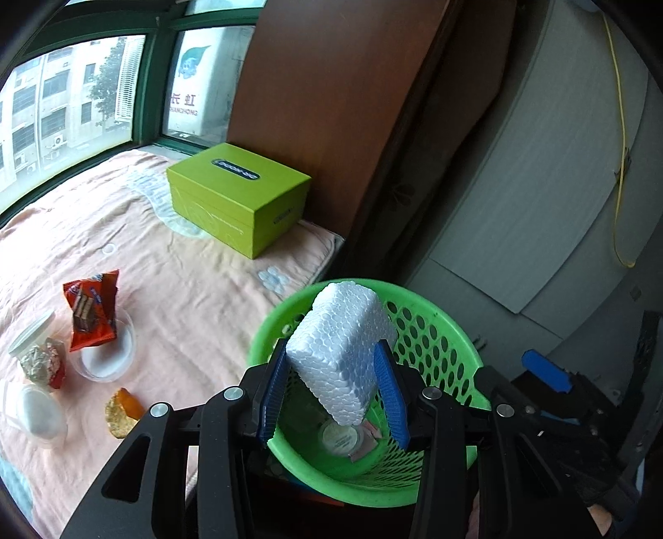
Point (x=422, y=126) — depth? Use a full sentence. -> The distance between the lens and point (x=422, y=126) is 0.550 meters.
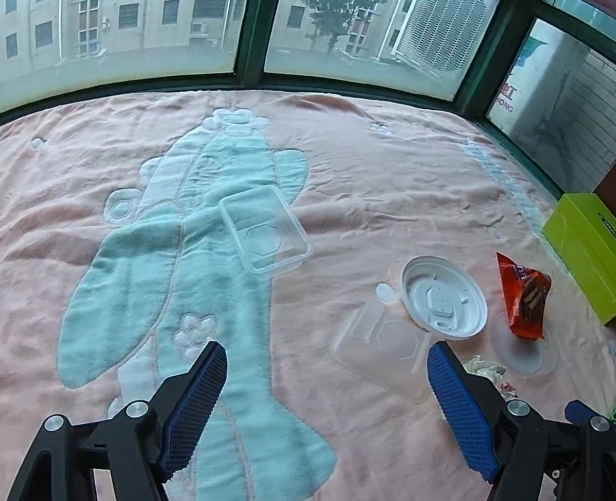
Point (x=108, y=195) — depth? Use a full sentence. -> The distance between the lens and point (x=108, y=195) is 0.294 meters.
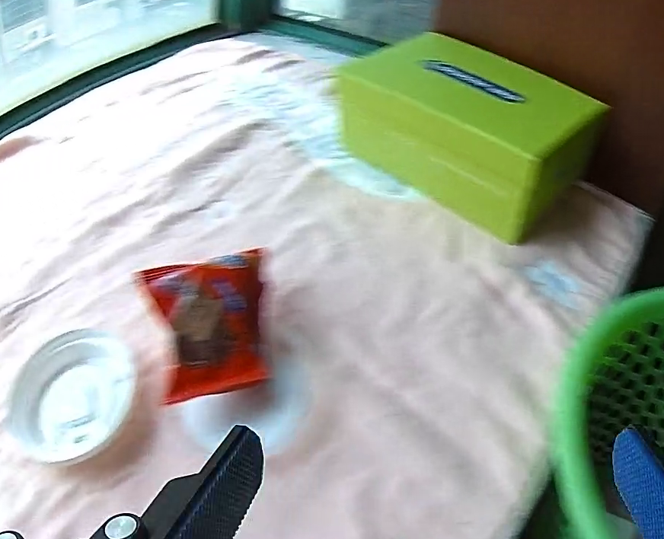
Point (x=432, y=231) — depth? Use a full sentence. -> The distance between the lens and point (x=432, y=231) is 0.370 meters.
